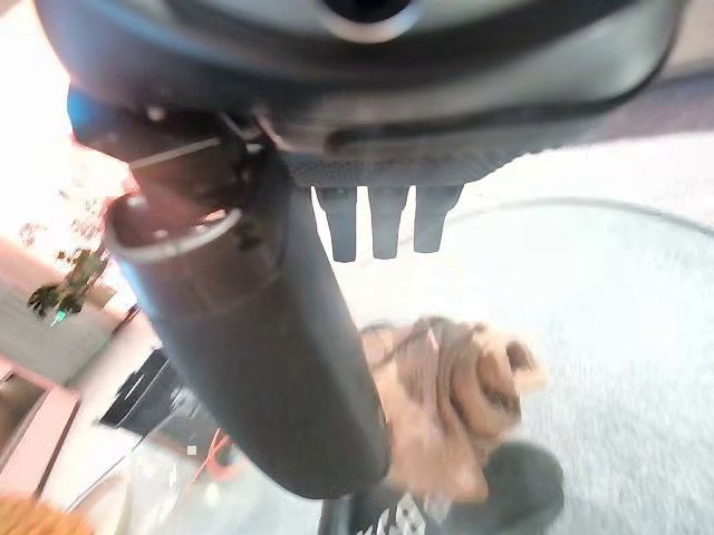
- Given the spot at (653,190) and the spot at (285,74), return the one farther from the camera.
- the spot at (653,190)
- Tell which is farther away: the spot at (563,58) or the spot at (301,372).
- the spot at (301,372)
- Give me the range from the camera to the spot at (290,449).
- 93 mm
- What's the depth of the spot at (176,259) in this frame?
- 61 mm
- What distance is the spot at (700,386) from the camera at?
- 416 mm
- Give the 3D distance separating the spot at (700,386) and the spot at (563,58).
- 577 mm
